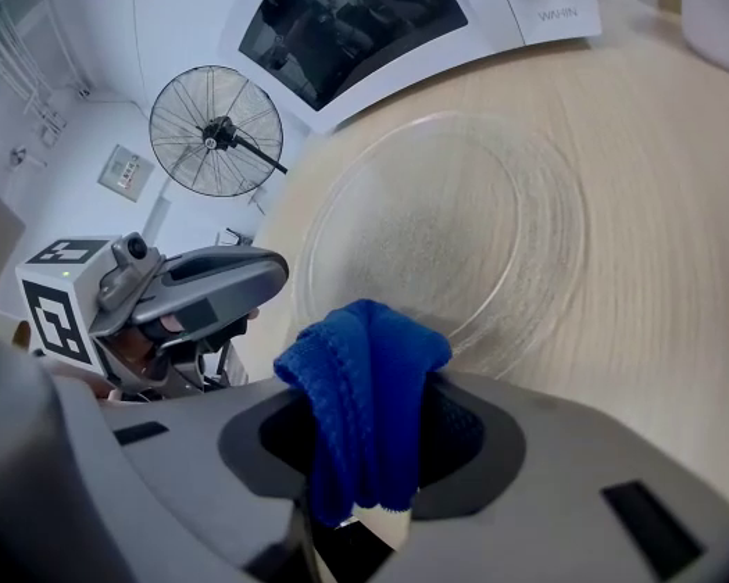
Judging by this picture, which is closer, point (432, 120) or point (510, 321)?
point (510, 321)

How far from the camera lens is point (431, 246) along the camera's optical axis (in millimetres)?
131

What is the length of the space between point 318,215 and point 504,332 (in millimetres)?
232

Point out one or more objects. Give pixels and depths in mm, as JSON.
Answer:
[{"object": "blue cloth", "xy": [350, 362], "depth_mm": 82}]

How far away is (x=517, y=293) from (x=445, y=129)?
0.16 metres

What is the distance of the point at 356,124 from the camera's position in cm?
28.6

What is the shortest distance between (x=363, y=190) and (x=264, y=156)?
4.339 feet

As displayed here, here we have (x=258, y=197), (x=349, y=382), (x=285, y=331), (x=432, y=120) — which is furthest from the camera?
(x=258, y=197)

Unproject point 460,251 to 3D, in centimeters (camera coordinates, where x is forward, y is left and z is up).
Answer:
(11.6, -5.7, 2.3)

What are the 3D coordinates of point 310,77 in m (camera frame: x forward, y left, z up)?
(0.211, 0.084, 0.308)

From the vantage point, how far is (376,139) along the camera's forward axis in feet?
0.73

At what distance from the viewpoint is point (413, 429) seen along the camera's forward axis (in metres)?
0.08

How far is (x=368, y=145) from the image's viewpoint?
231 mm

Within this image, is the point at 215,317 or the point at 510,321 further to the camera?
the point at 215,317

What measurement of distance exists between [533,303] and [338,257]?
0.16 meters

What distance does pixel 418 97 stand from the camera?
19.3 centimetres

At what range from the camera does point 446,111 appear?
155 mm

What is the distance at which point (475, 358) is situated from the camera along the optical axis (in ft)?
0.31
